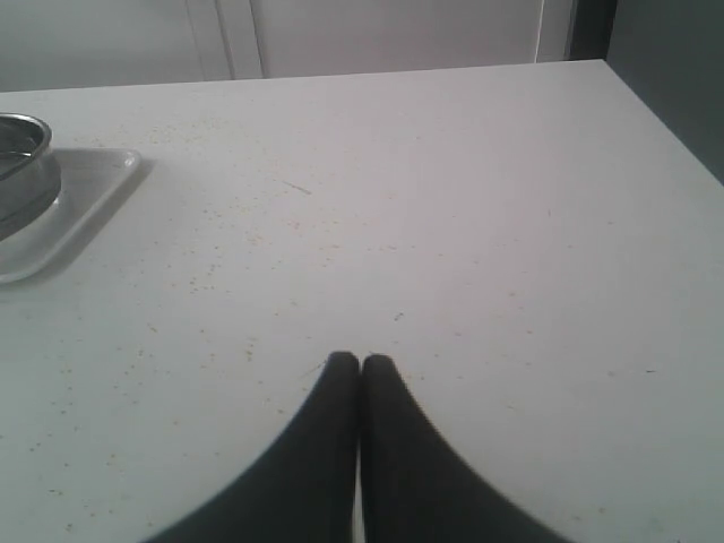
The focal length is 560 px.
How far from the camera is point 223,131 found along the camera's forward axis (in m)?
0.58

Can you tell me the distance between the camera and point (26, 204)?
0.44 meters

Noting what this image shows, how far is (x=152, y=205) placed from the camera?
1.558 feet

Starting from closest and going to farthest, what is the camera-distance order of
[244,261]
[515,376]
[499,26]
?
[515,376]
[244,261]
[499,26]

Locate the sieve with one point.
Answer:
(24, 158)

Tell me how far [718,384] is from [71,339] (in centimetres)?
37.0

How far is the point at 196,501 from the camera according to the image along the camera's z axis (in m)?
0.26

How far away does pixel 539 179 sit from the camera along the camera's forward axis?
0.46 m

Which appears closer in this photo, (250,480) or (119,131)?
(250,480)

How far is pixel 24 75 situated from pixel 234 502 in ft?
2.96

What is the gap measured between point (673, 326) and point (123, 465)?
30.6 cm

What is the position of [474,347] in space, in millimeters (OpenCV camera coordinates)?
(65, 58, 320)

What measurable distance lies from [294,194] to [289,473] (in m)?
0.41

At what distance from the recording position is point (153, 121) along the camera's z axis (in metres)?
0.62

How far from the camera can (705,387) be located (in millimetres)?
288

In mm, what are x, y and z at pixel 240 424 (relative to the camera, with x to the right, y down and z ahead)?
(-62, 93, 291)

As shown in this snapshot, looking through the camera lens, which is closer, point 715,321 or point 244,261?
point 715,321

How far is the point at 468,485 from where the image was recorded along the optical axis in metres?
0.07
